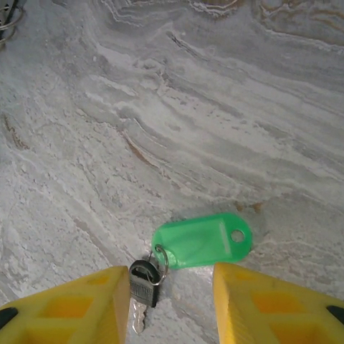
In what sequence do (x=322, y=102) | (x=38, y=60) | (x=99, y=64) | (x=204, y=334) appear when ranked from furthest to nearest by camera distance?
(x=38, y=60), (x=99, y=64), (x=204, y=334), (x=322, y=102)

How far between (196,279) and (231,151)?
0.205ft

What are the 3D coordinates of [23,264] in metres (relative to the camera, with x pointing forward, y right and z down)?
(0.185, -0.099, 0.062)

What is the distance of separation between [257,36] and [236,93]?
24 millimetres

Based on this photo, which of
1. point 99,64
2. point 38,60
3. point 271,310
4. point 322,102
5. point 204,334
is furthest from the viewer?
point 38,60

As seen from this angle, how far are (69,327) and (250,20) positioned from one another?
4.98 inches

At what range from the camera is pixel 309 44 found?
0.109 metres

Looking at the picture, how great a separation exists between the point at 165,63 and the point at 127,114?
0.104 feet

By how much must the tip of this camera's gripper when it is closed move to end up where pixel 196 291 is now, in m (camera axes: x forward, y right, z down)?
(0.040, 0.012, 0.022)

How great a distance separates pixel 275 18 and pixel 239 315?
0.365 ft

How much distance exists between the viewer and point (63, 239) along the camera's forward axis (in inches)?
6.62

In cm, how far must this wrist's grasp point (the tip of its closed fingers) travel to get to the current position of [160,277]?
5.0

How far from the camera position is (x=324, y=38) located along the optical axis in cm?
10.7

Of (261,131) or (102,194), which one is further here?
(102,194)

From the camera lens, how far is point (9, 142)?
0.186 m

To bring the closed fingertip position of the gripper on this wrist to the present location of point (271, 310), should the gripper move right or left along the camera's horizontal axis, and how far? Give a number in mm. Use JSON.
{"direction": "right", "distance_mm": 26}

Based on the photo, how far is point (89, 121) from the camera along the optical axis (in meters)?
0.156

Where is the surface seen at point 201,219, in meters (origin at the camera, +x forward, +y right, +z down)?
(0.128, 0.014, 0.022)

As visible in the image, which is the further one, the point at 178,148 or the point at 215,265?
the point at 178,148

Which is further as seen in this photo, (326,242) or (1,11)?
(1,11)

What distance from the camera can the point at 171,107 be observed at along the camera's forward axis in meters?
0.135

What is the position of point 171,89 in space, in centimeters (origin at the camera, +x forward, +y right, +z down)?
(13.5, -0.1, -4.0)

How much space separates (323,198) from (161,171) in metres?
0.071

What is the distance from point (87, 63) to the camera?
0.155 meters

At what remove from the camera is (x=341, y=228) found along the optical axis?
4.20 inches

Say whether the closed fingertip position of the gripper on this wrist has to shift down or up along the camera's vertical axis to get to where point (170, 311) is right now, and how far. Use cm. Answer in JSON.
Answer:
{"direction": "down", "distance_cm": 3.4}

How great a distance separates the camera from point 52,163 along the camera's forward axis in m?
0.170
